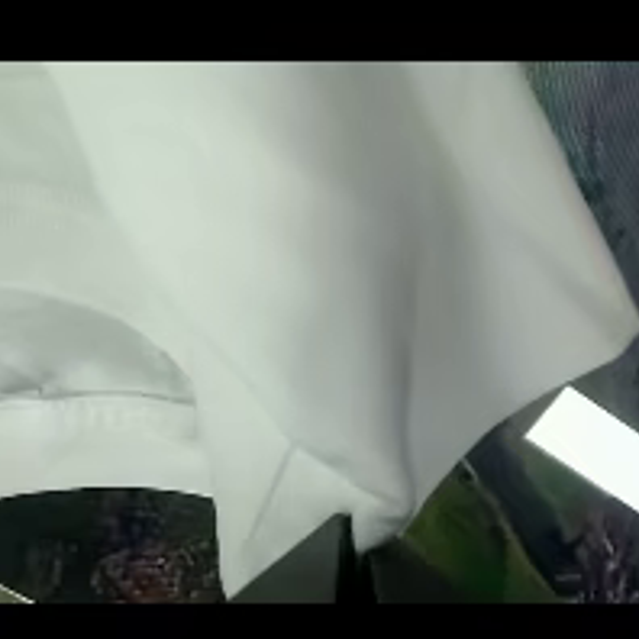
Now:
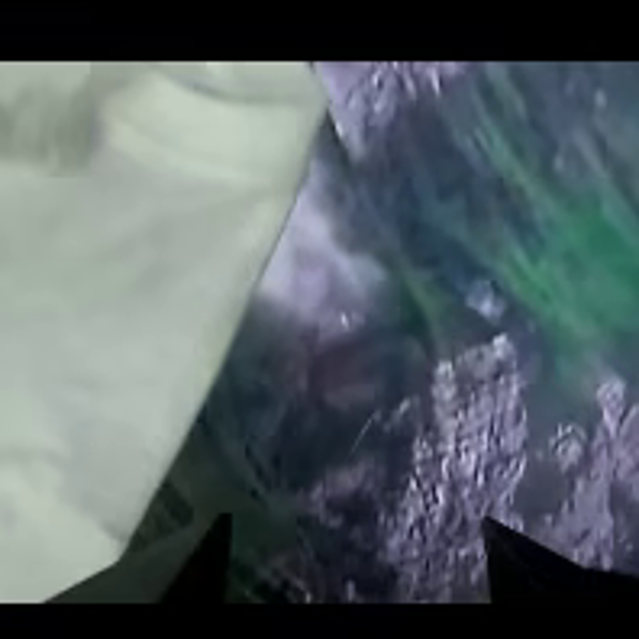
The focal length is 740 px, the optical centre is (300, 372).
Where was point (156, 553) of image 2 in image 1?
on the gripper
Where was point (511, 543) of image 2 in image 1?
on the gripper
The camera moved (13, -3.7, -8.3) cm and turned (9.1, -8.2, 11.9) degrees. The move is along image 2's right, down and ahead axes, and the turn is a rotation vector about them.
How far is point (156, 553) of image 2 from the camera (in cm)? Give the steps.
Same point in image 1: it moves with the camera, so can't triangulate
Depth ≈ 13.5 cm
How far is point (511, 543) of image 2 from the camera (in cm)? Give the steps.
Same point in image 1: it moves with the camera, so can't triangulate
Depth ≈ 14.4 cm
